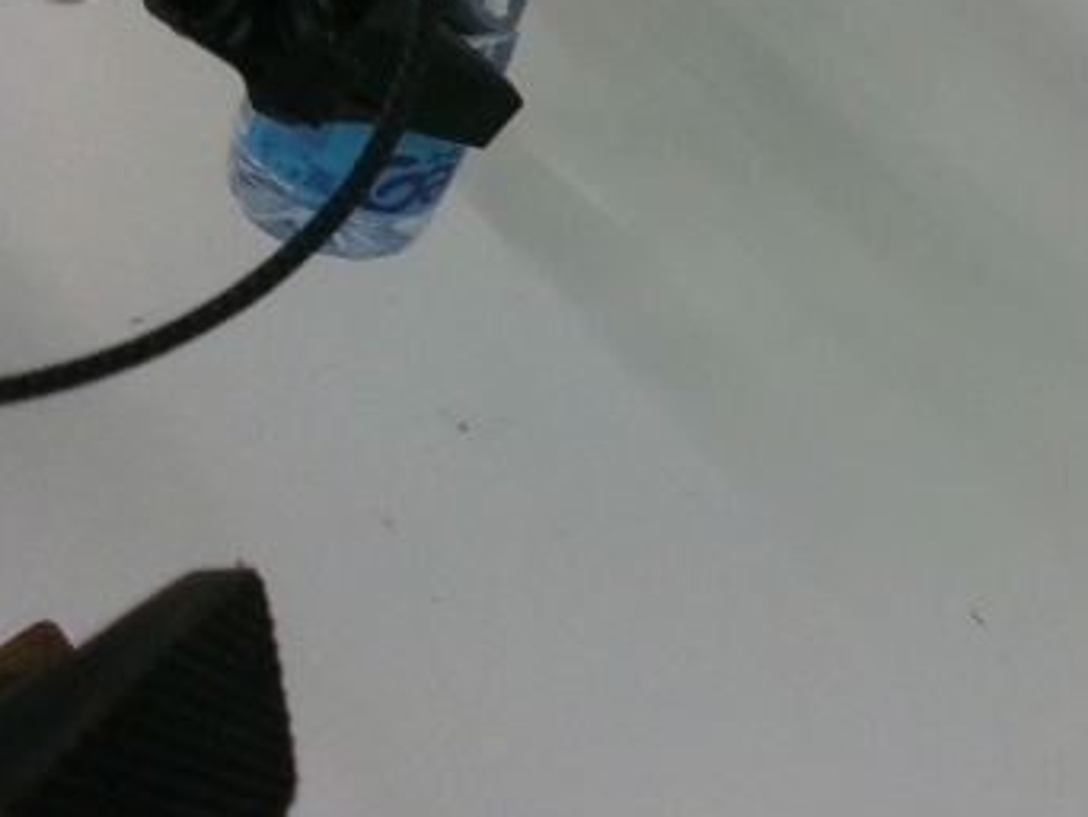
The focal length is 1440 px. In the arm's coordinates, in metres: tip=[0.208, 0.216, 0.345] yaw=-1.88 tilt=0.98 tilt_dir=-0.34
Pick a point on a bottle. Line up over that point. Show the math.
Bottle: at (291, 157)
Spot straight below the gripper: below the picture
Offset right in the picture ≈ -0.137 m
Offset up in the picture ≈ 0.241 m
Picture right, in the arm's axes = (cos(yaw), sin(yaw)) = (cos(-1.88), sin(-1.88)) = (-0.304, -0.953)
Picture up, in the arm's axes = (-sin(yaw), cos(yaw)) = (0.953, -0.304)
Move = offset right × picture right + offset up × picture up = -0.137 × (-0.304, -0.953) + 0.241 × (0.953, -0.304) = (0.271, 0.057) m
Target = tip + move = (0.208, 0.216) + (0.271, 0.057) = (0.479, 0.273) m
Length of the move = √(0.271² + 0.057²) = 0.277 m
Already lined up (within 0.02 m)? 0.277 ≥ 0.02, so no
